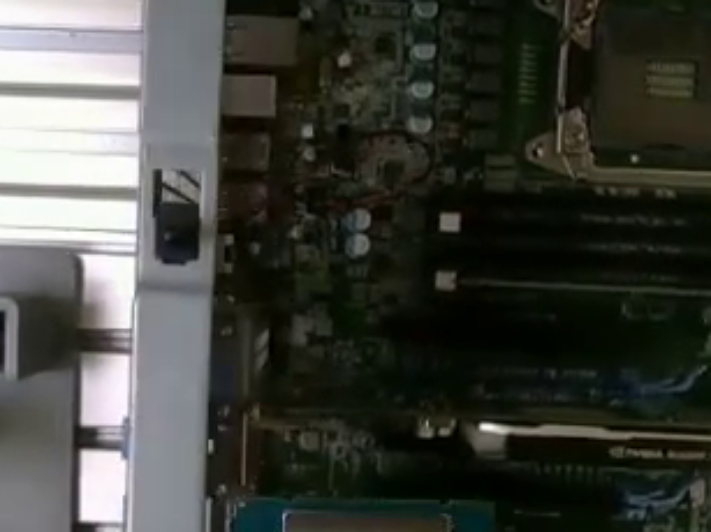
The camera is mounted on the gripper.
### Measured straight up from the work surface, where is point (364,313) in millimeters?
20 mm

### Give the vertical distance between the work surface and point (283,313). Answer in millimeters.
20 mm

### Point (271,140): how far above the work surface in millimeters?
31 mm

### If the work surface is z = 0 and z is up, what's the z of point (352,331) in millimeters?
20 mm

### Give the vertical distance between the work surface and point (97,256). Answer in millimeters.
0 mm

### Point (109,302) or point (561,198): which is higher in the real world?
point (561,198)

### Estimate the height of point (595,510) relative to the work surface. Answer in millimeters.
18 mm

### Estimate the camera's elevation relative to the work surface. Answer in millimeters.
364 mm

